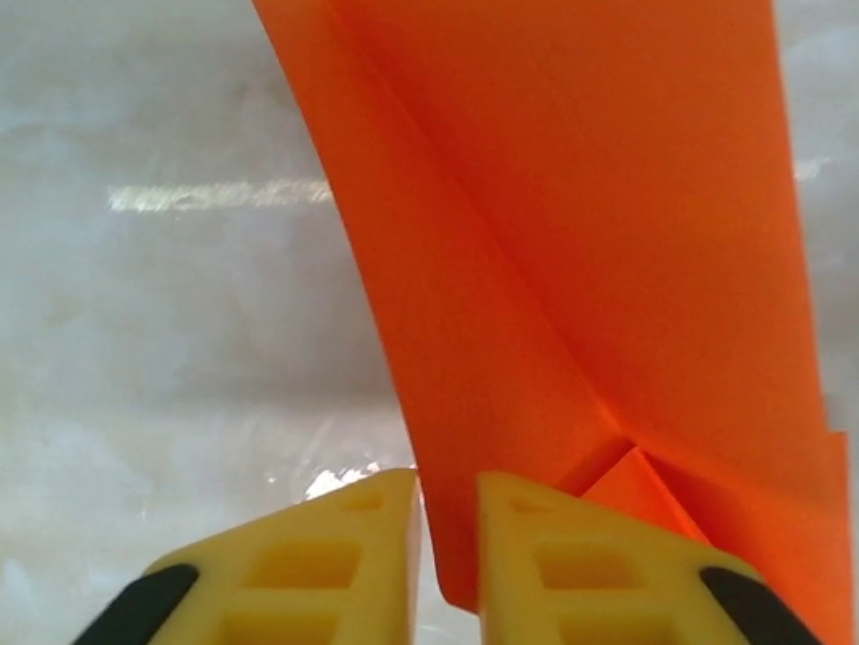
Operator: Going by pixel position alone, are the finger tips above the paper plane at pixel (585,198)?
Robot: no
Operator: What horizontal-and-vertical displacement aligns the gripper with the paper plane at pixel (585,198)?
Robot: 2 cm to the right; 3 cm up
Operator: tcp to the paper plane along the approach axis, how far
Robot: approx. 4 cm
